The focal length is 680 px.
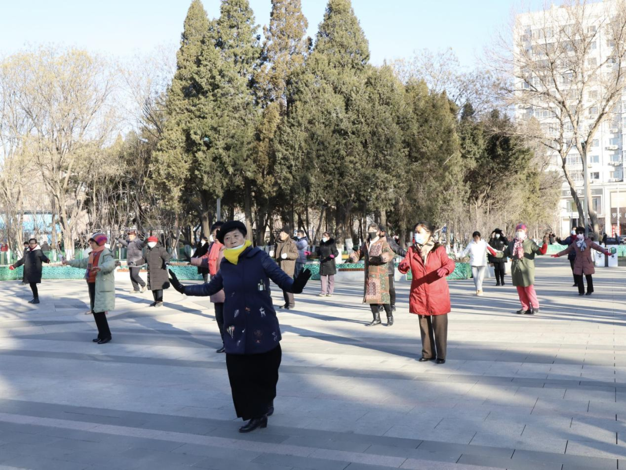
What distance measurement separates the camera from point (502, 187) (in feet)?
134

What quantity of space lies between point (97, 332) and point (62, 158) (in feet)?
86.8

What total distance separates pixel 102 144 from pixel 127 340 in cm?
2944

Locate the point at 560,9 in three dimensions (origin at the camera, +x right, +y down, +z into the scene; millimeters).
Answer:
(12374, -11245, 33812)

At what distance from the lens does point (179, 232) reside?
42531 millimetres

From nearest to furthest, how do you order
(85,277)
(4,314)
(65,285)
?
(85,277), (4,314), (65,285)

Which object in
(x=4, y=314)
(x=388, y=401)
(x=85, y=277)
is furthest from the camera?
(x=4, y=314)

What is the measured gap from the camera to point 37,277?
16281mm

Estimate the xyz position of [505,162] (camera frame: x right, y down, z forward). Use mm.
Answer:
(11537, -4368, 40656)

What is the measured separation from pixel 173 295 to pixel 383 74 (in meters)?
20.6

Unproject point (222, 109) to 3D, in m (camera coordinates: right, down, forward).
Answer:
(-5.02, -6.94, 37.44)

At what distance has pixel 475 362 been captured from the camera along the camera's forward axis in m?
7.79

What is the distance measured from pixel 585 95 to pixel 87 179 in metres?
29.1

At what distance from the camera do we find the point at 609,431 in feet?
16.1

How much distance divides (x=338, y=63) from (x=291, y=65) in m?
3.19

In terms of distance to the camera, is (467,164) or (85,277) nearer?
(85,277)

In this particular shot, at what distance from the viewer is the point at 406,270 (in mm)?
8203

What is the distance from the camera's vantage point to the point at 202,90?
38.2 m

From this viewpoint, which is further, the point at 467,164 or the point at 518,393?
the point at 467,164

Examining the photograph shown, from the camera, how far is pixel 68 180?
122 feet

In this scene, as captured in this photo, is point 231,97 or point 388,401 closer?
point 388,401

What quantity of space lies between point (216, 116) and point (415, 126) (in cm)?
1096

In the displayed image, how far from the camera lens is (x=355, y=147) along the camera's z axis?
33719mm
